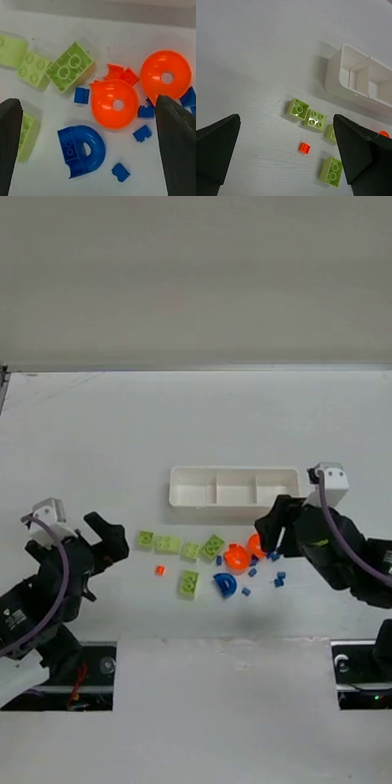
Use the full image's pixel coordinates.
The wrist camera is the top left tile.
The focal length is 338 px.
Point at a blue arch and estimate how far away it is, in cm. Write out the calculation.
Pixel: (82, 149)
Edges: (75, 125), (90, 171)
Size in pixels = sqrt((90 - 75)**2 + (171 - 125)**2) = 48 px
Real size ~ 4.7 cm
Depth = focal length * real size / size in pixels = 338 * 4.7 / 48 = 33.1 cm
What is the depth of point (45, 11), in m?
0.386
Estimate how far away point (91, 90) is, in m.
0.334
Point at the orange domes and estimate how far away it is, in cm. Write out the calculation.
Pixel: (115, 103)
Edges: (114, 78), (114, 130)
Size in pixels = 130 - 78 = 52 px
Real size ~ 4.8 cm
Depth = focal length * real size / size in pixels = 338 * 4.8 / 52 = 31.2 cm
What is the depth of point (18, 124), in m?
0.144
